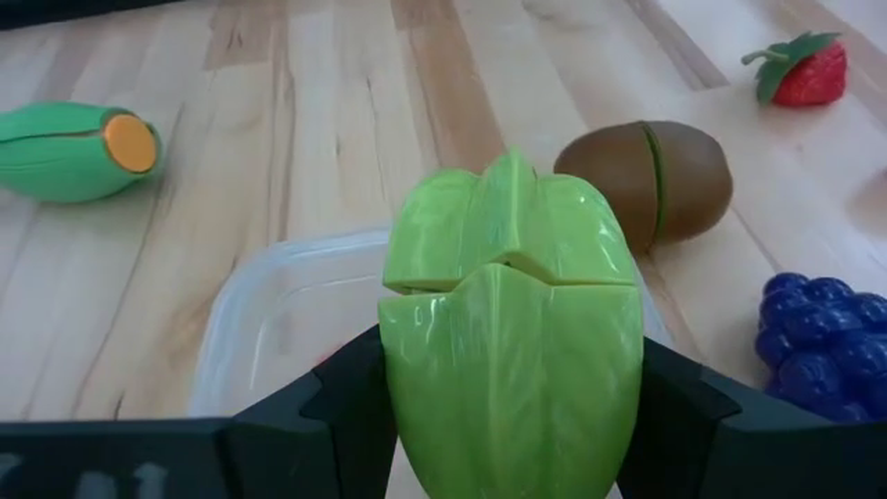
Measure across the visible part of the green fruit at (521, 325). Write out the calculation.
Physical span ≈ 4.6 cm
Endpoints: (380, 325), (642, 325)
Span in pixels = 642 - 380 = 262 px
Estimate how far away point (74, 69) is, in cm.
31.3
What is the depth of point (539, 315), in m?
0.07
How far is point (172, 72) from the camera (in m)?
0.30
